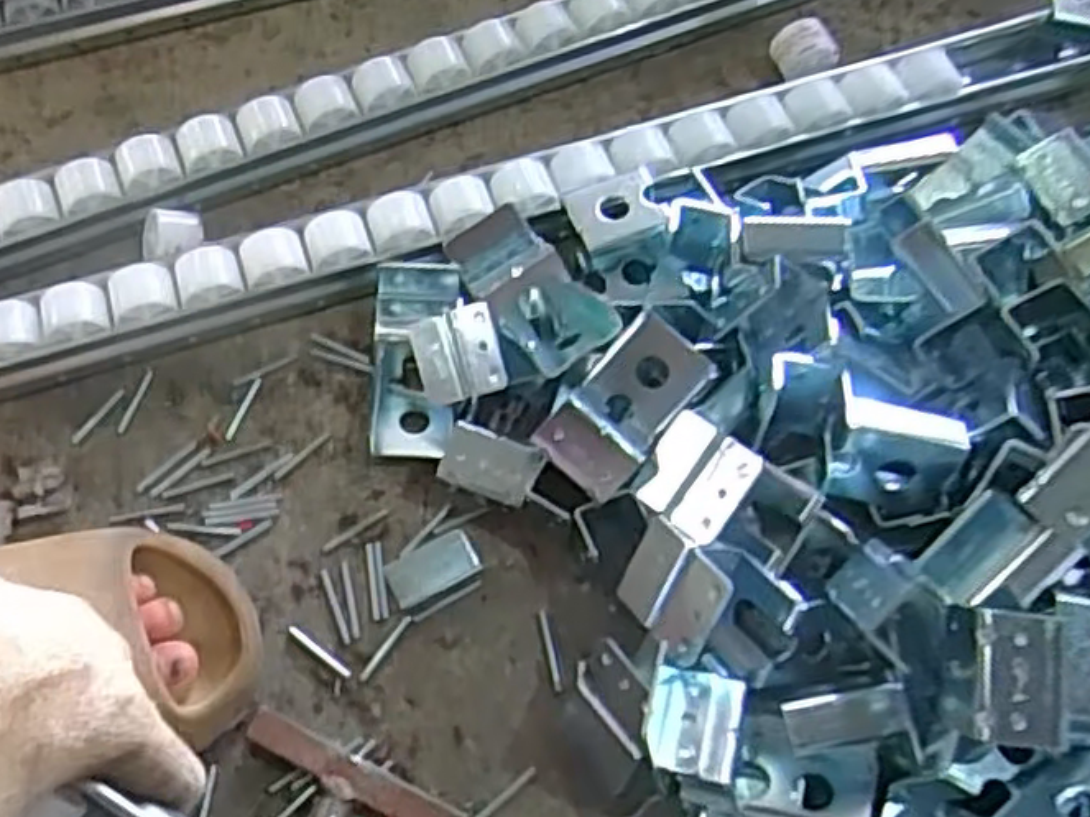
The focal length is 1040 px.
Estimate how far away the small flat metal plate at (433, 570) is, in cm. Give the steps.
Opposite edges: (390, 592), (476, 549)
Real size ≈ 4.8 cm
Apparent size = √((476 - 390)² + (592 - 549)²) = 96 px
Depth = focal length · real size / apparent size = 1040 · 4.8 / 96 = 52.0 cm
